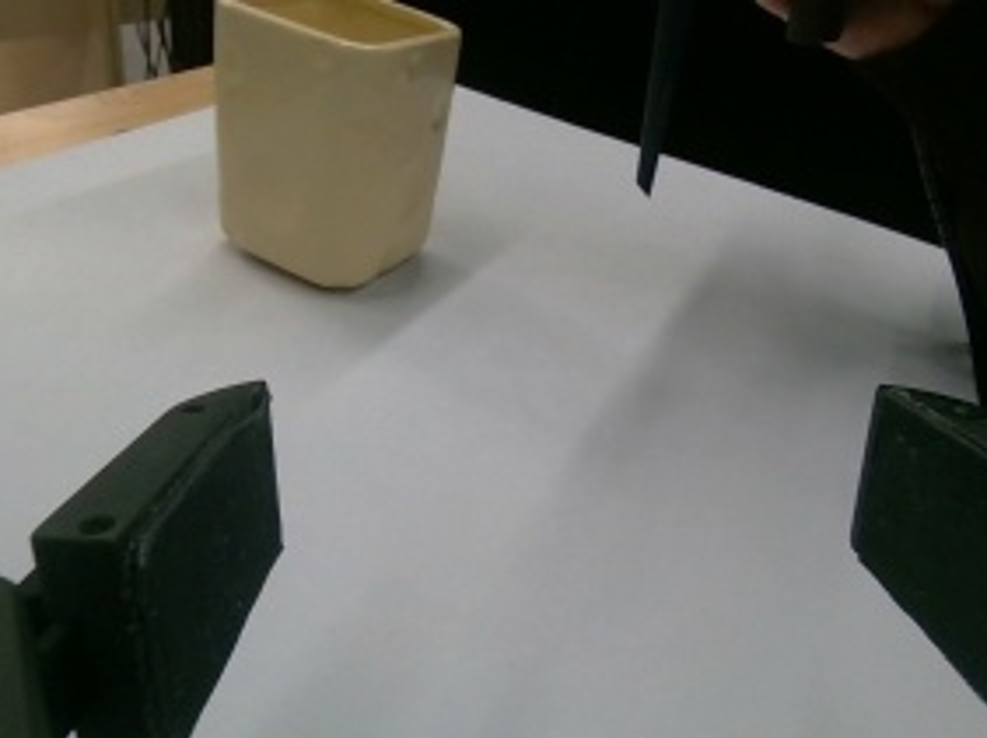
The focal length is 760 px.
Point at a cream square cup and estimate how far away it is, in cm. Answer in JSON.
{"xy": [337, 68], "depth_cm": 28.8}
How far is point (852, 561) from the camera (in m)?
0.280
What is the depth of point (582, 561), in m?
0.257
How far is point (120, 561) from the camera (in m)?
0.065
